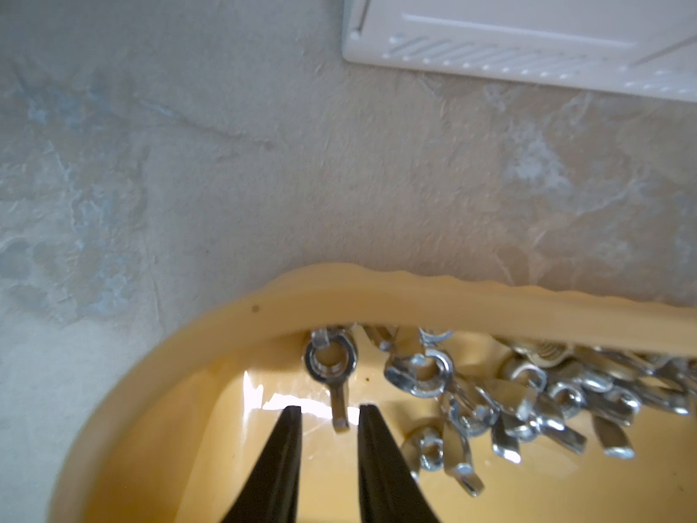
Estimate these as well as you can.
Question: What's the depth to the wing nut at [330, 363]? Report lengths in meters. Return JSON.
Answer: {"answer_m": 0.11}

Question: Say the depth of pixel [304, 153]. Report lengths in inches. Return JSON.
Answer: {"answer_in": 4}

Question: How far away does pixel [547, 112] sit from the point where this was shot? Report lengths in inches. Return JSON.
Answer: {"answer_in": 4}

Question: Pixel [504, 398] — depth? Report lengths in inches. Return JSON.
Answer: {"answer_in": 4}

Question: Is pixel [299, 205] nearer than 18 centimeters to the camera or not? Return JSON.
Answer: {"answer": true}

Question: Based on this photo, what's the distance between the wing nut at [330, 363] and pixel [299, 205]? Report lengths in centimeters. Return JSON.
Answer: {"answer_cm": 5}

